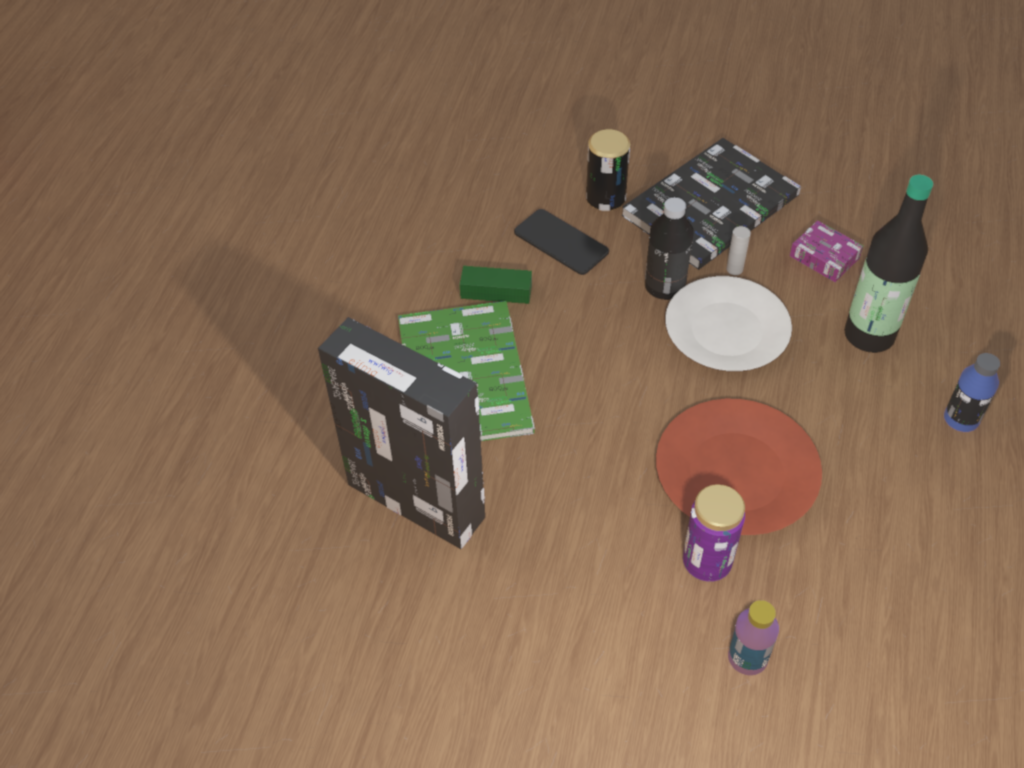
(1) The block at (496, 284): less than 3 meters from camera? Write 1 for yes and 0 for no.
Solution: 1
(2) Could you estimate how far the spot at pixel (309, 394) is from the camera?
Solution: 1.73 meters
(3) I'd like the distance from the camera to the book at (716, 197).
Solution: 1.94 meters
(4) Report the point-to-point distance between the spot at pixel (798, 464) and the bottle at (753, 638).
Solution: 0.32 meters
